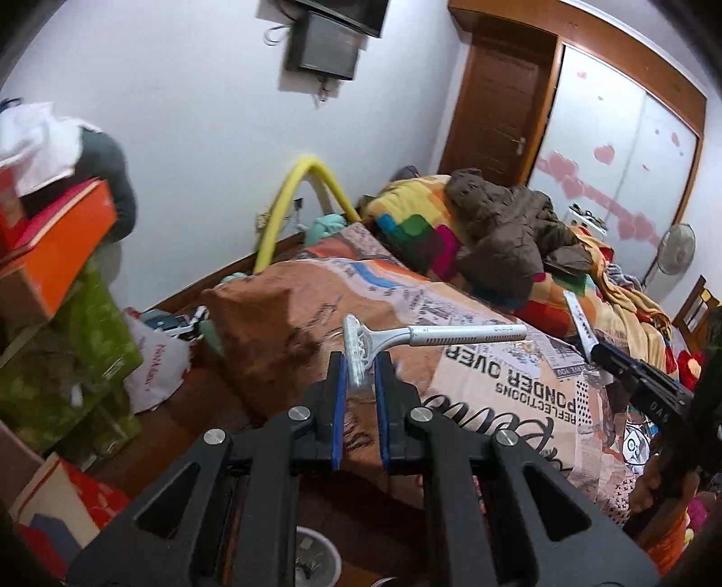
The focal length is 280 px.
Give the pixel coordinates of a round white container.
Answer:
[315,560]

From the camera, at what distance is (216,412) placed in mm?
738

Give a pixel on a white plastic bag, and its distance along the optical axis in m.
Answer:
(154, 360), 0.650 m

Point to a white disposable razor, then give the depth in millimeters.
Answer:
(433,336), 133 millimeters

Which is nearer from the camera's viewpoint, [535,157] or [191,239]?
[191,239]

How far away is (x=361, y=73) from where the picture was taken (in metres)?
1.21

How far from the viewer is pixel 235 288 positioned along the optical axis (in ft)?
1.60

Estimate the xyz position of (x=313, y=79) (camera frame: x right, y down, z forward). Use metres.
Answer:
(-0.225, -0.989, 1.002)

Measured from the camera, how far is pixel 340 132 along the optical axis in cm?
137.5

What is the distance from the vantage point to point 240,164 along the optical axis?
97.5 cm

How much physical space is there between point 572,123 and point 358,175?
1802mm

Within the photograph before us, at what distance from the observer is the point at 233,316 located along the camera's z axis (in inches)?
19.07

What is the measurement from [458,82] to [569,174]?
1538 millimetres

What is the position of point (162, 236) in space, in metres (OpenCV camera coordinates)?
(-0.746, -0.202, 0.823)

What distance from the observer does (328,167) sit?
1457 millimetres

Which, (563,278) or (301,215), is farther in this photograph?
(301,215)

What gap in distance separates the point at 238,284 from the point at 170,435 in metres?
0.60

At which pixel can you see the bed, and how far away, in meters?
(497,383), 0.448 meters

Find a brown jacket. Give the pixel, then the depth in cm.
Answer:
[510,234], 60.2 cm

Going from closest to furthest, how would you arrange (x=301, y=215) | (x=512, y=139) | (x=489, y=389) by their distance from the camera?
(x=489, y=389)
(x=301, y=215)
(x=512, y=139)

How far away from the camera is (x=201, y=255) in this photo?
103.3cm

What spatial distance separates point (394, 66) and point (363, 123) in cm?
51.2
